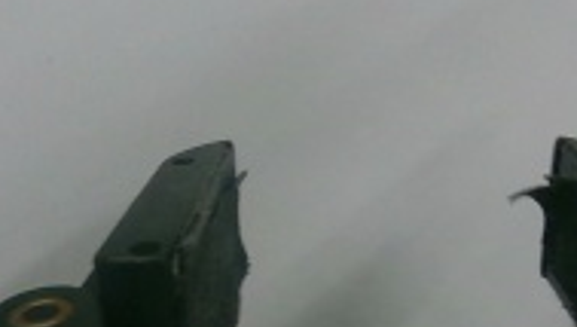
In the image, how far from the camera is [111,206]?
147mm

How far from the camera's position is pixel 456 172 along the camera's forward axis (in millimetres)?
156

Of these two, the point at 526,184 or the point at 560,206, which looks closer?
the point at 560,206

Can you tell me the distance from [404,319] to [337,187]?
0.03 m

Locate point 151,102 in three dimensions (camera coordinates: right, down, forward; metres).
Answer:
(-0.031, -0.014, 0.158)

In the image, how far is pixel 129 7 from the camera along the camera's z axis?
0.17m

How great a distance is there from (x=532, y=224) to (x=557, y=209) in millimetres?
57

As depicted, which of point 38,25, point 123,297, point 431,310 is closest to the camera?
point 123,297

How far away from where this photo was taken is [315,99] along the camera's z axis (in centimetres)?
16.2

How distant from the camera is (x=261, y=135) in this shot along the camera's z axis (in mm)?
157

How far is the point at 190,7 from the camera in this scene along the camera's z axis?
0.17 metres

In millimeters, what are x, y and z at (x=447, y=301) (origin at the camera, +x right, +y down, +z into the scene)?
(35, 31, 143)

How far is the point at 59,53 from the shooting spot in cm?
16.2

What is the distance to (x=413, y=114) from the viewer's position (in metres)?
0.16

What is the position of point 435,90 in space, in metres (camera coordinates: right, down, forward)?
(0.037, -0.018, 0.165)

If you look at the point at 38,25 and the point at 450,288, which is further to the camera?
the point at 38,25

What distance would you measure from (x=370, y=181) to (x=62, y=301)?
0.294 feet

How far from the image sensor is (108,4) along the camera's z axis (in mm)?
169

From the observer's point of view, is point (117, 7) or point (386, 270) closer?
point (386, 270)

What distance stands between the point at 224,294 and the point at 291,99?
0.249ft

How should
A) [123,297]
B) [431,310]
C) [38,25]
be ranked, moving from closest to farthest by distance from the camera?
[123,297]
[431,310]
[38,25]

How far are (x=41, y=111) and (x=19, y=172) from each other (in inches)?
0.60
